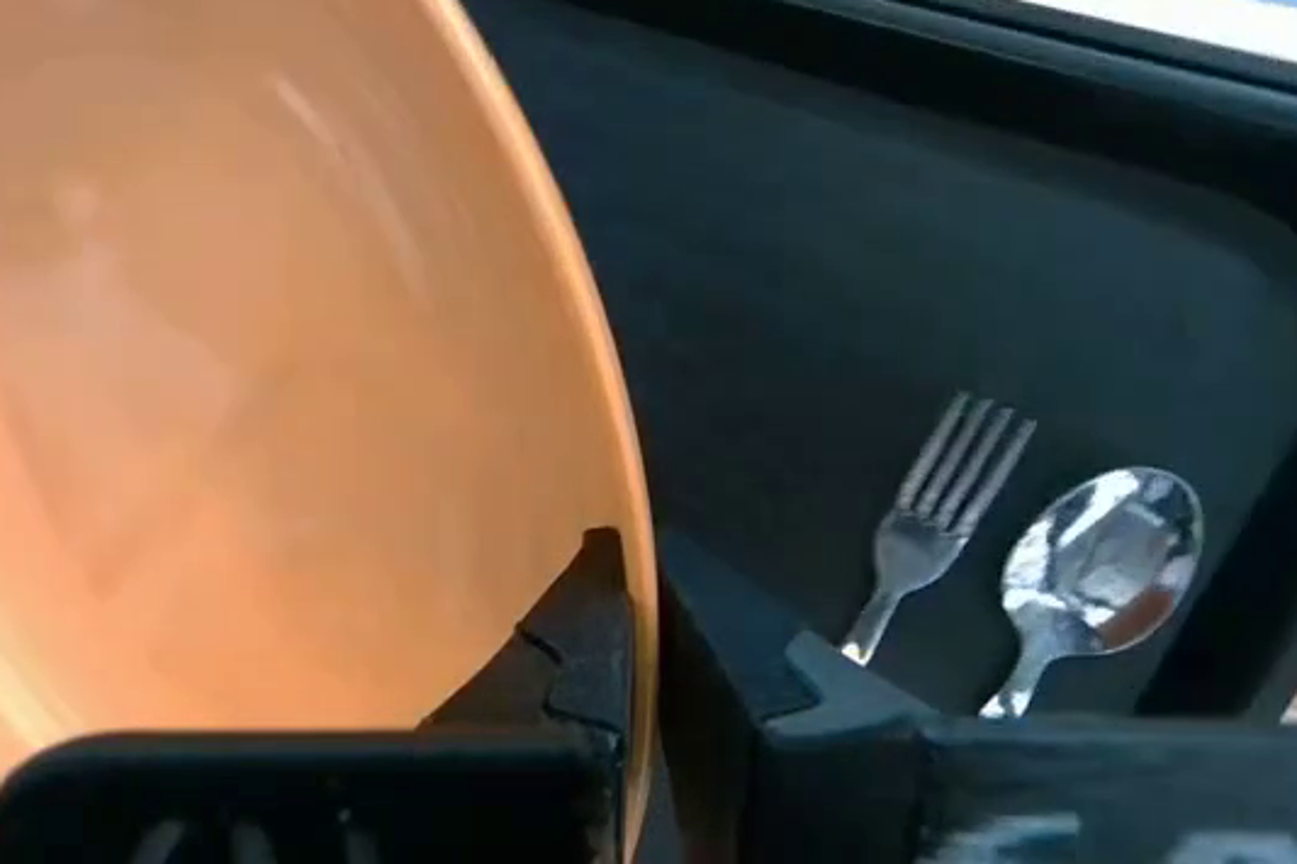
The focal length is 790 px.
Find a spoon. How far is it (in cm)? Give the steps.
Location: (1103, 558)
Edges: (1036, 520), (1117, 650)
Span in pixels = √((1117 - 1036)² + (650 - 520)²) = 153 px
Real span ≈ 4.2 cm
Depth = focal length · real span / span in pixels = 790 · 4.2 / 153 = 21.7 cm
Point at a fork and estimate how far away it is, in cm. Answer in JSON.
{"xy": [947, 490], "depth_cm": 25.3}
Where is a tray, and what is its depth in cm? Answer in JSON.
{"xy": [921, 203], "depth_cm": 26.4}
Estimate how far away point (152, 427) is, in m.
0.178
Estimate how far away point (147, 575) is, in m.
0.186
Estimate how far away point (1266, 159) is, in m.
0.223
